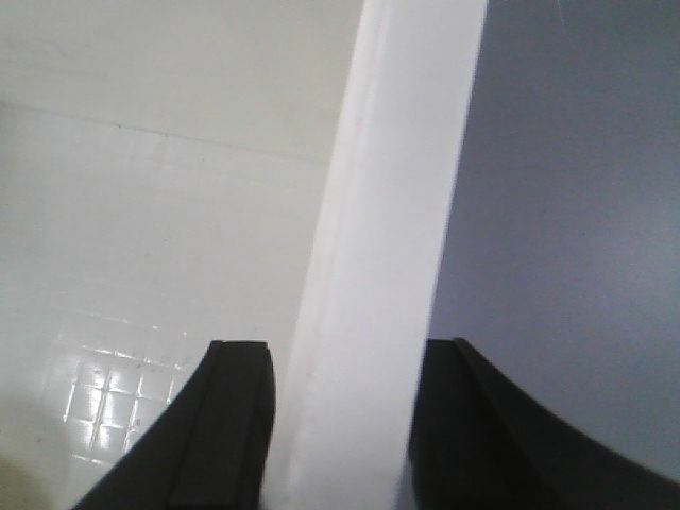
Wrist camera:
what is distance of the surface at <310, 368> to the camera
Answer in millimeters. I'd say 85 mm.
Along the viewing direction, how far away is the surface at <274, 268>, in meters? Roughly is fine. 0.31 m, roughly.
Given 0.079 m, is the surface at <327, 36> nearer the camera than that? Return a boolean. false
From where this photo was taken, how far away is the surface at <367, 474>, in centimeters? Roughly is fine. About 8 cm.
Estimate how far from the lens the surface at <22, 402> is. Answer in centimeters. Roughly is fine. Looks like 30 cm.
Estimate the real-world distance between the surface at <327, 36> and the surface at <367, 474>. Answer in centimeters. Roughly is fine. The distance is about 16 cm.
